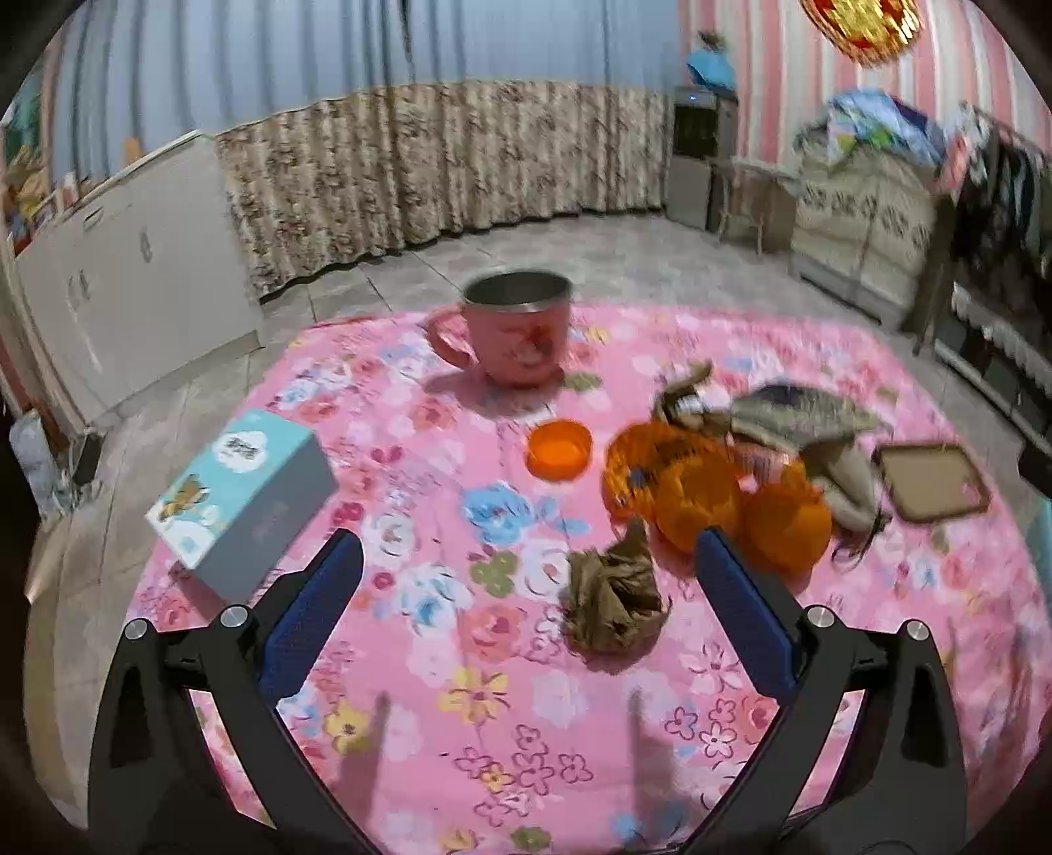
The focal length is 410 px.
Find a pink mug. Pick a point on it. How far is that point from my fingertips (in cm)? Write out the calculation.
Where the fingertips would meet: at (525, 524), depth ≈ 13.1 cm
Pink mug: at (519, 335), depth ≈ 25.9 cm
Forward = object depth - fingertip depth = 25.9 - 13.1 = 12.8 cm
Right of the fingertips ≈ -0.4 cm
Down from the fingertips ≈ -8.8 cm
Distance = sqrt(forward^2 + right^2 + down^2) = sqrt(12.8^2 + (-0.4)^2 + (-8.8)^2) = 15.5 cm
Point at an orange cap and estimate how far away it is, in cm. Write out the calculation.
Pixel: (560, 448)
Edge pixels: (524, 451), (592, 451)
Span in pixels = 592 - 524 = 68 px
Actual span ≈ 4.1 cm
Distance from the camera = focal length * actual span / span in pixels = 410 * 4.1 / 68 = 24.7 cm
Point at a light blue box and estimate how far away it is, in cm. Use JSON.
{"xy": [242, 494], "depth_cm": 16.9}
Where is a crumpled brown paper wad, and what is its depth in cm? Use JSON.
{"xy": [612, 596], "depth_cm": 14.2}
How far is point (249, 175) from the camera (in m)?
1.329
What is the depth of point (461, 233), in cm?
226.0
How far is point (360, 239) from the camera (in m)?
1.883
